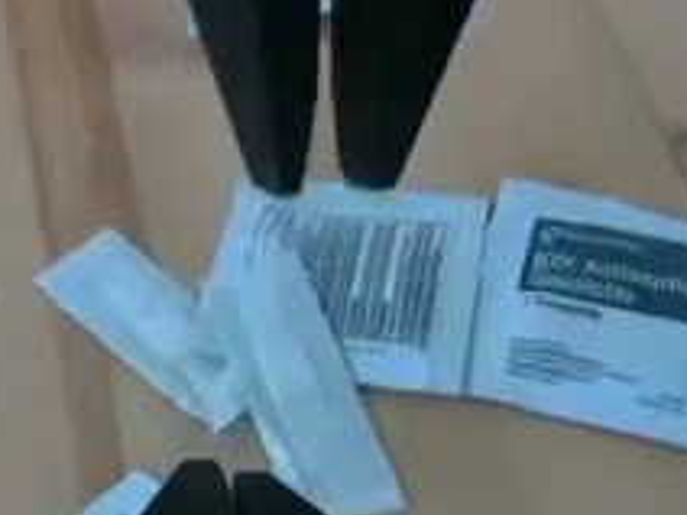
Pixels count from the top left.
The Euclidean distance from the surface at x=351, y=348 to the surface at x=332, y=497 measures 1.3 in.
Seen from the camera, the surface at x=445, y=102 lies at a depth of 10.4 in.
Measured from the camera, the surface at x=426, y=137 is 10.1 in away.
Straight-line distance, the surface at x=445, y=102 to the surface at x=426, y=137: 0.5 in.
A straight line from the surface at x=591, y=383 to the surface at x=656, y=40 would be 4.0 in long.
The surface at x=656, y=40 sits 10.8 in from the camera.
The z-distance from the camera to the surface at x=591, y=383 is 8.4 in.
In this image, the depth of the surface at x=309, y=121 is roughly 6.0 in.
